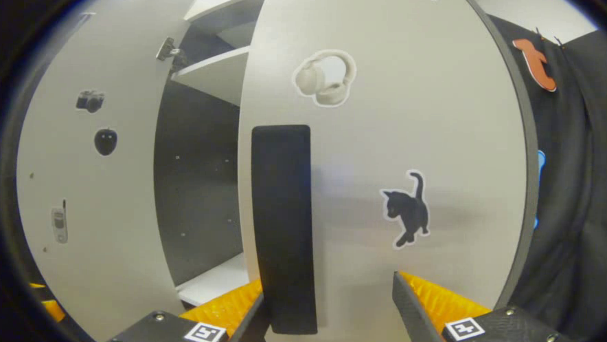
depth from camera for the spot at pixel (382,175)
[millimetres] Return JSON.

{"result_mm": 150}

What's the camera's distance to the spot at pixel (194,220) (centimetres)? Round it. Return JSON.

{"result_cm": 38}

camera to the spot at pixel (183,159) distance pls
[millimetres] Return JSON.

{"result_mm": 366}

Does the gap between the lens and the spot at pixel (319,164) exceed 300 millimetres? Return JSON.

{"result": false}

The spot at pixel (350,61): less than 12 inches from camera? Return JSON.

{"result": true}

